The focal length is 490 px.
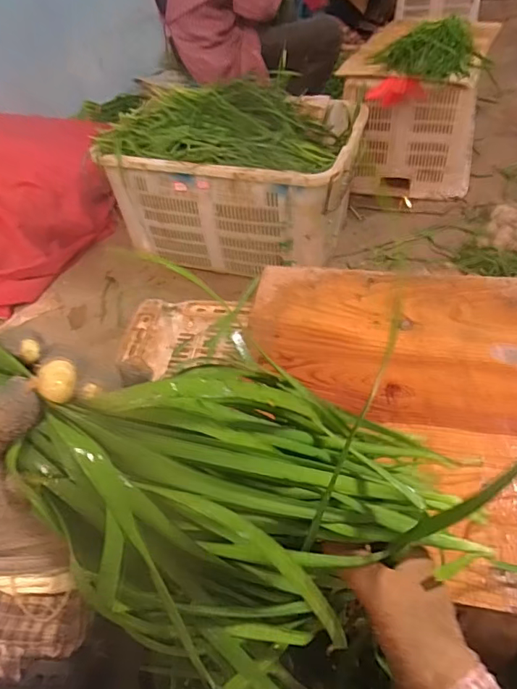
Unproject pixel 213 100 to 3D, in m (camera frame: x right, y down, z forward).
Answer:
(-0.136, -0.732, 1.453)

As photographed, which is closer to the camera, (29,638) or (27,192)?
(29,638)

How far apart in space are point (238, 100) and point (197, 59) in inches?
18.28

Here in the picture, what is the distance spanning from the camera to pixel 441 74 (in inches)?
57.01

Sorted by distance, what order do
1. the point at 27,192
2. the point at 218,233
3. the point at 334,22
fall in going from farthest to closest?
the point at 334,22, the point at 27,192, the point at 218,233

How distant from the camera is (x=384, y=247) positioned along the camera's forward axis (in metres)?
1.444

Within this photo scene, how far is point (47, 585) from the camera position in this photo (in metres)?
0.232

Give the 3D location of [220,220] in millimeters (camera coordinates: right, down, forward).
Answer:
(-104, -341, 1332)

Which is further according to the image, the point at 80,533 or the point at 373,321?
the point at 373,321

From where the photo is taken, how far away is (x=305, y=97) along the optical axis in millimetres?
1373

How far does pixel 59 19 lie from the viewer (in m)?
2.214

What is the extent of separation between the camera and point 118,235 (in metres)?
1.608

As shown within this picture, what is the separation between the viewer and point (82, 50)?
2.337m

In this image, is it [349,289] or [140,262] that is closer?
[349,289]

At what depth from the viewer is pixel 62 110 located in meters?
2.402

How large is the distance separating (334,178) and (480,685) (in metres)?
1.036

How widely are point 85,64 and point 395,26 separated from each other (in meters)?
1.471

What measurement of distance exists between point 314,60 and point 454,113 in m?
0.600

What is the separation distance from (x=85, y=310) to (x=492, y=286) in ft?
3.728

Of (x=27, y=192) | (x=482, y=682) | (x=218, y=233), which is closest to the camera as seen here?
(x=482, y=682)

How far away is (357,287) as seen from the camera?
29.48 inches

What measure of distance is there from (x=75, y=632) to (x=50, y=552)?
0.045m

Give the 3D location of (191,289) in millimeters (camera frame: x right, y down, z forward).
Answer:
(-186, -154, 1349)
